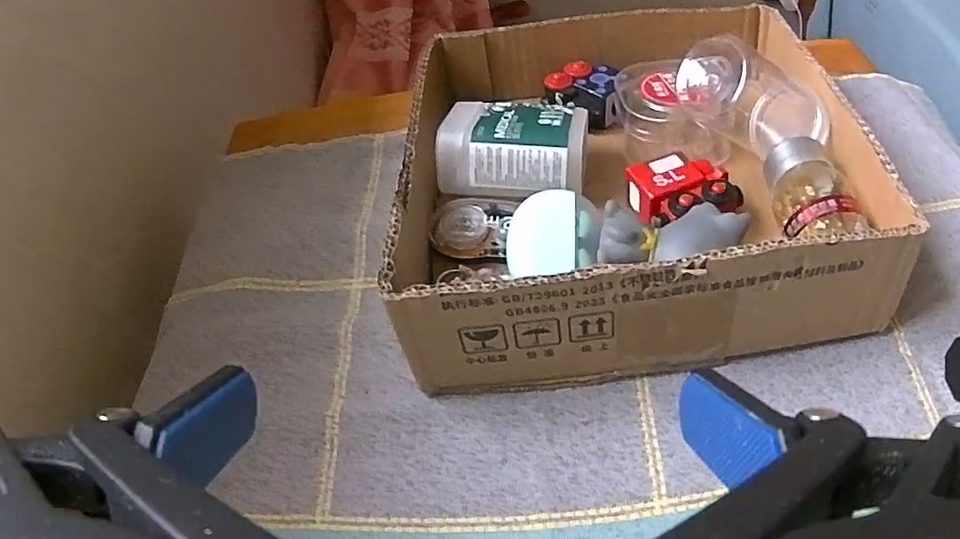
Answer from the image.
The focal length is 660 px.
To grasp the green label, the gripper must open about 0.056 m.
The green label appears at a camera distance of 0.361 m.
The red toy vehicle has a depth from the camera of 0.338 m.
The straight-line distance between the green label at column 511, row 145 and the red toy vehicle at column 674, row 186 is 0.091 m.
Between the open cardboard box and the silver lid, the one that lies farther from the camera is the silver lid.
